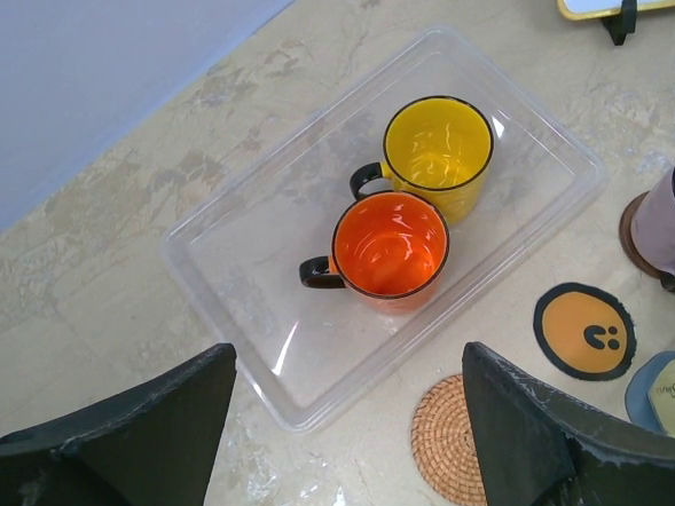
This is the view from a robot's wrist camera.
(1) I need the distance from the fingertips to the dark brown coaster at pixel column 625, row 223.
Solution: 0.361 metres
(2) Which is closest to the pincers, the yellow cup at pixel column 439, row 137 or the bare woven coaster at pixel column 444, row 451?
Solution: the bare woven coaster
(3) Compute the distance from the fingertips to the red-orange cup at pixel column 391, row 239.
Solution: 0.267 metres
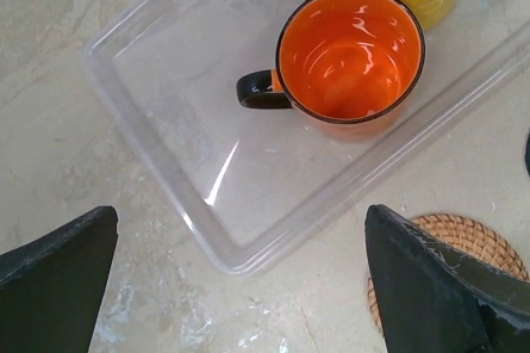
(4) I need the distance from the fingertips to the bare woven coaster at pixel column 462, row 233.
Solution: 0.234 metres
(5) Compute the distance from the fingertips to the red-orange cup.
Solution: 0.227 metres
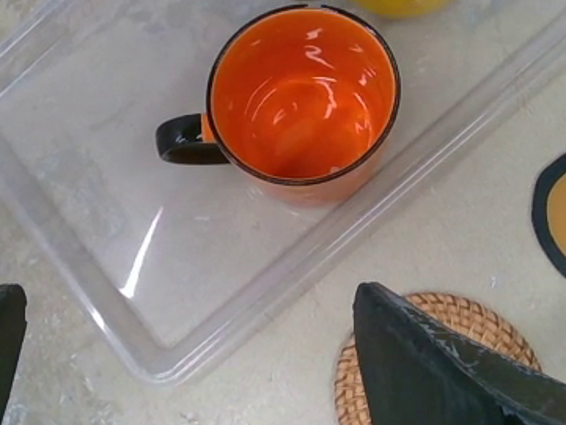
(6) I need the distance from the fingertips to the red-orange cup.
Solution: 0.236 metres
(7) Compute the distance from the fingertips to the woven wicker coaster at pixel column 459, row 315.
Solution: 0.229 metres
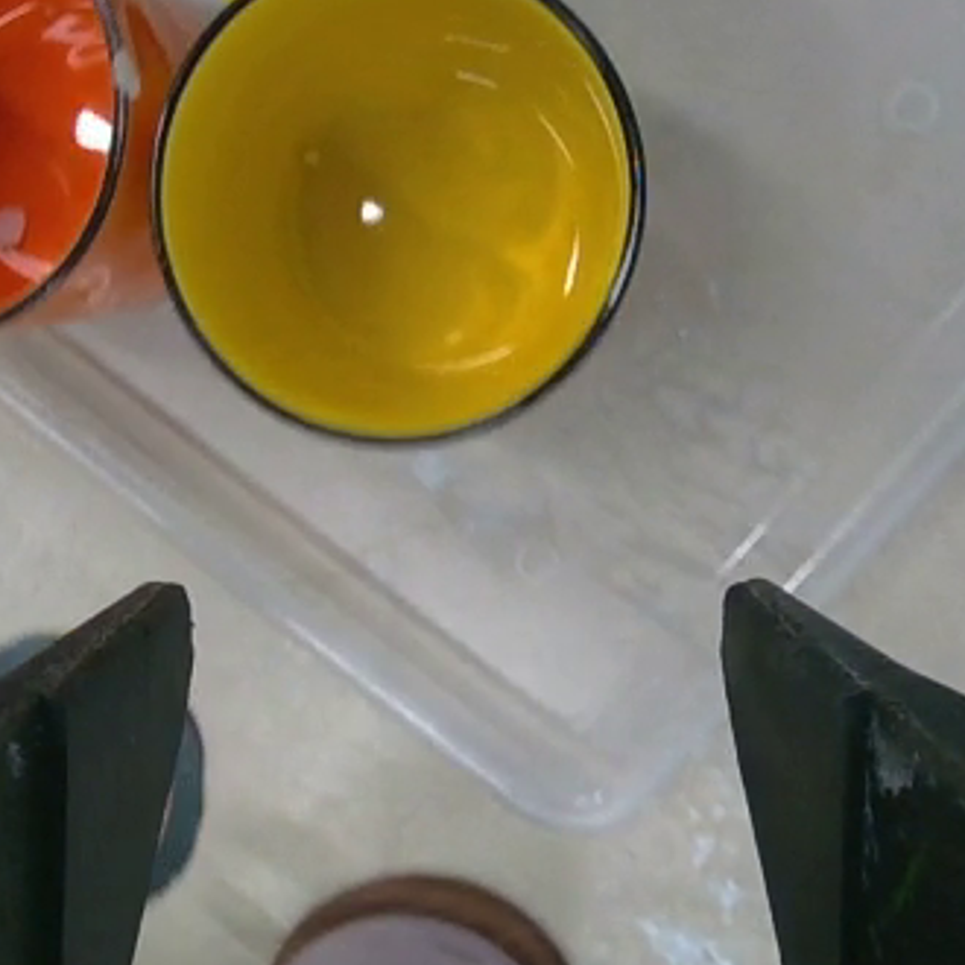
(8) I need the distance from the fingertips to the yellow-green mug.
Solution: 0.158 metres
